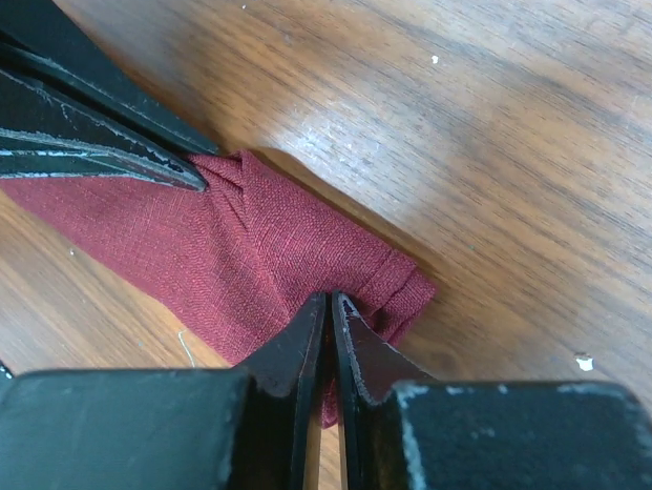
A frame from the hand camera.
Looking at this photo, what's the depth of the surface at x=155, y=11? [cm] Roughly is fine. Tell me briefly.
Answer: The surface at x=155, y=11 lies at roughly 16 cm from the camera.
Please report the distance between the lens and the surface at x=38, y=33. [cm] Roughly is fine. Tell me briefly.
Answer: The distance between the lens and the surface at x=38, y=33 is 10 cm.
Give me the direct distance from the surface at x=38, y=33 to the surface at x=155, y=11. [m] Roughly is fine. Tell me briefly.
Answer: The surface at x=38, y=33 and the surface at x=155, y=11 sit about 0.07 m from each other.
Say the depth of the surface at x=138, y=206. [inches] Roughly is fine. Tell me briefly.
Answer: The surface at x=138, y=206 lies at roughly 7 in from the camera.
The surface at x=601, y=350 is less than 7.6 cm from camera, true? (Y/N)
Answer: N
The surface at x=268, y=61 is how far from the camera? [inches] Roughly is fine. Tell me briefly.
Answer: The surface at x=268, y=61 lies at roughly 6 in from the camera.
